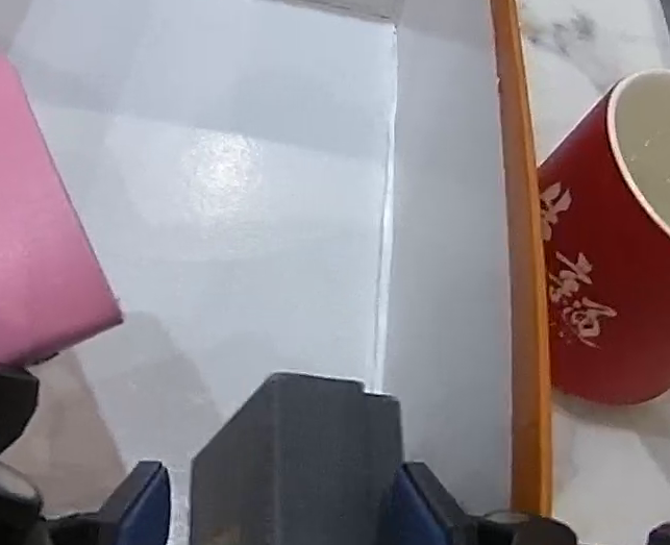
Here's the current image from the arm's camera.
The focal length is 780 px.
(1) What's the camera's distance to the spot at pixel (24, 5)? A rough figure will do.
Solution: 12 in
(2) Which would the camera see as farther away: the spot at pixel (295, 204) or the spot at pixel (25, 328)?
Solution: the spot at pixel (295, 204)
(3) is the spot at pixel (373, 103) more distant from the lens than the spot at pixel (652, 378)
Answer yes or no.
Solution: yes
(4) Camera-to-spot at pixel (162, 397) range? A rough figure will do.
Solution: 10 in
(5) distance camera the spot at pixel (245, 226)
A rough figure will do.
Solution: 11 in
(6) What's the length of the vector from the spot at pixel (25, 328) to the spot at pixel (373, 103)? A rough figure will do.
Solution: 9 in
